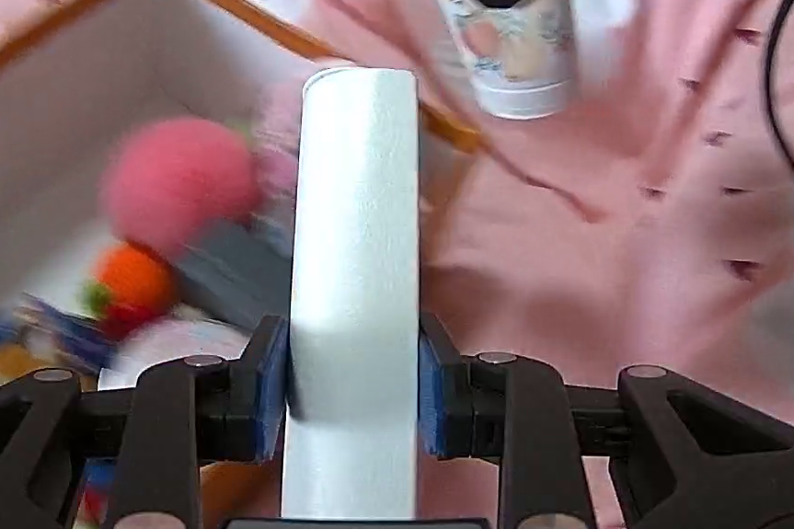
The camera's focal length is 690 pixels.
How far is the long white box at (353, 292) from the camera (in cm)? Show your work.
Actual size ≈ 2.6 cm
Edge pixels: (291, 292), (419, 294)
Size in the image = √((419 - 291)² + (294 - 292)²) = 128 px
Depth = focal length × actual size / size in the image = 690 × 2.6 / 128 = 14.0 cm
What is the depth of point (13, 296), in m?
0.342
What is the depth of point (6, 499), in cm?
6.0
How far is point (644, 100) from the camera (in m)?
0.397
